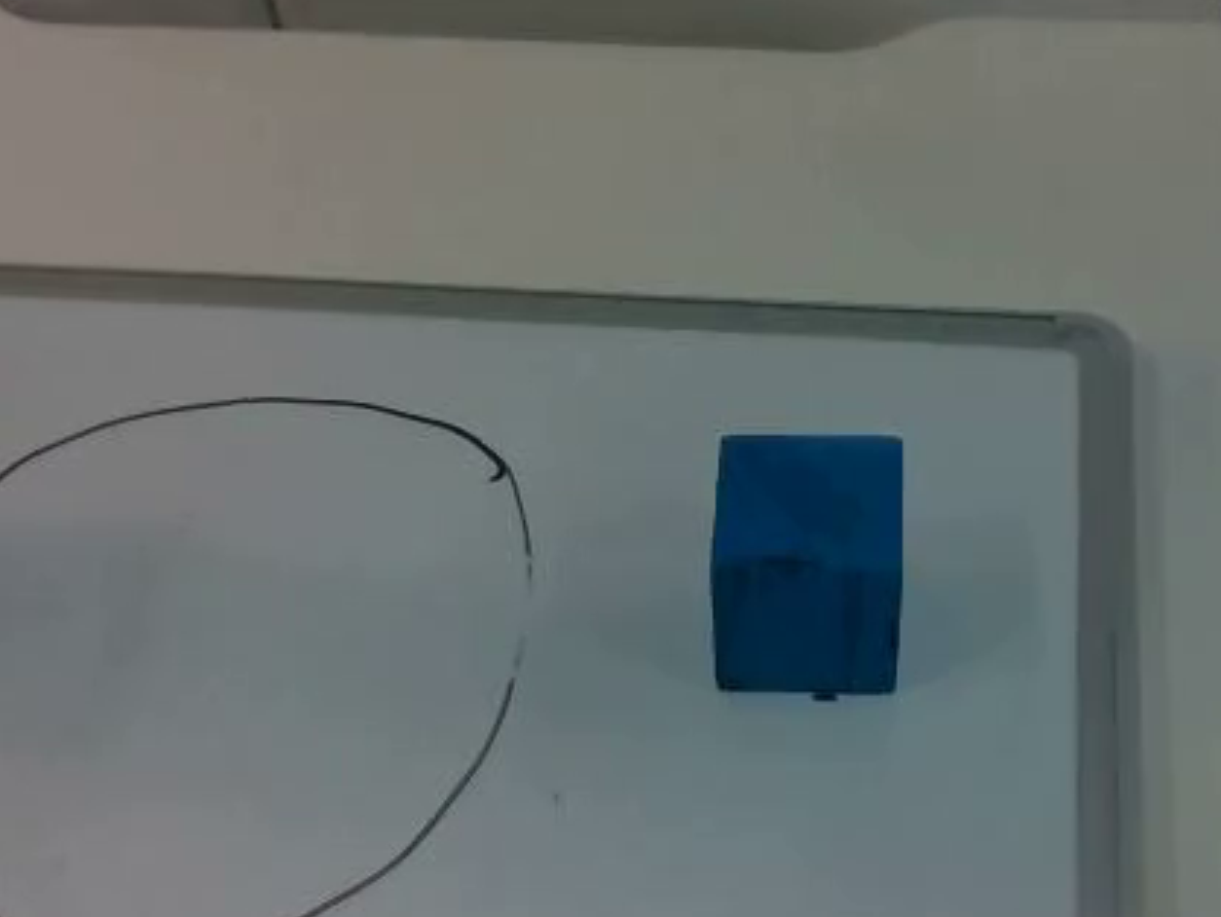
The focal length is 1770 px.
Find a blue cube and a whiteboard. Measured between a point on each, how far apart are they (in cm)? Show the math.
Blue cube: at (810, 506), depth ≈ 45.7 cm
Whiteboard: at (211, 652), depth ≈ 49.7 cm
Gap across the image ≈ 17.1 cm
Depth gap = 49.7 - 45.7 = 4.0 cm
Straight-line distance = √(gap across the image² + depth gap²) = √(17.1² + 4.0²) = 17.6 cm
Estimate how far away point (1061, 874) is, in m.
0.443
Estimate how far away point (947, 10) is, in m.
0.747
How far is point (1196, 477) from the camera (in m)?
0.542
